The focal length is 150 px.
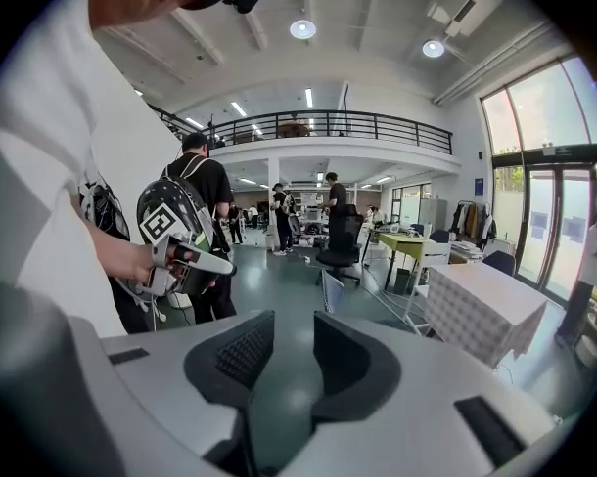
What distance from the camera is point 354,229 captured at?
2084 millimetres

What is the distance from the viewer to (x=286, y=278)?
2.343 meters

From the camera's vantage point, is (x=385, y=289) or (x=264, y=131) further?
(x=264, y=131)

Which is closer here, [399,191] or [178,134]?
[178,134]

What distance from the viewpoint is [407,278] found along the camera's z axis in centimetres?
165.3

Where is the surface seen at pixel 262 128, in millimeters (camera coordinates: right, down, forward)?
(-969, -3050, 3491)

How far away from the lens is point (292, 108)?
5.193 m

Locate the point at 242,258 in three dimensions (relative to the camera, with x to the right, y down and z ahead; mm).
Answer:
(-1270, 453, 3198)

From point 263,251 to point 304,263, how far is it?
125.4cm

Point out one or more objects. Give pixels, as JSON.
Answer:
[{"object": "chair", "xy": [334, 288]}, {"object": "table", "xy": [485, 295]}]

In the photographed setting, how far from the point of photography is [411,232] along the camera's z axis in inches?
72.67

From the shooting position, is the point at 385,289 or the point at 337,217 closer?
the point at 385,289

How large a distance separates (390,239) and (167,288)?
219.4 cm

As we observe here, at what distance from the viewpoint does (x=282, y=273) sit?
2517 mm

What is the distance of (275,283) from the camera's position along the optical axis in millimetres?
2139

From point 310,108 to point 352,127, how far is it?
10.703 ft

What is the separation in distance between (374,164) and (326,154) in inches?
71.94

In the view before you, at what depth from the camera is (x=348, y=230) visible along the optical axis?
212.4cm
